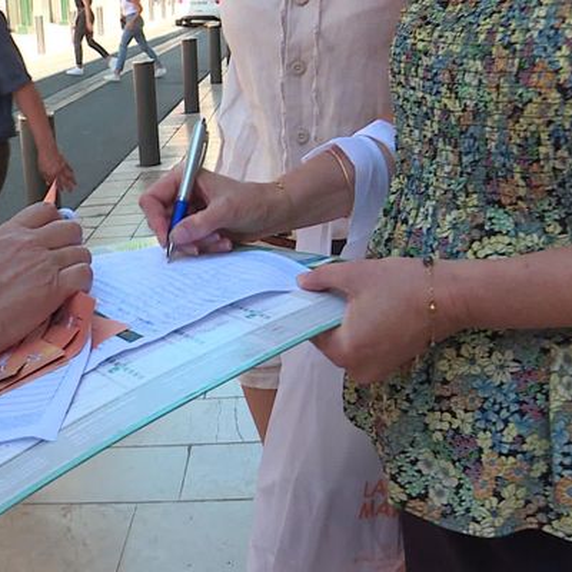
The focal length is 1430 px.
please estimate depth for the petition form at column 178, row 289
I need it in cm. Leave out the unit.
120.7

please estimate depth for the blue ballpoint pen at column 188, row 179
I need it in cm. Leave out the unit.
135.9

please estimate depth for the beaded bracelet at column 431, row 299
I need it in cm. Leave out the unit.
109.3

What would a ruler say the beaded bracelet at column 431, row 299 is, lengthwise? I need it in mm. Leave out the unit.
71

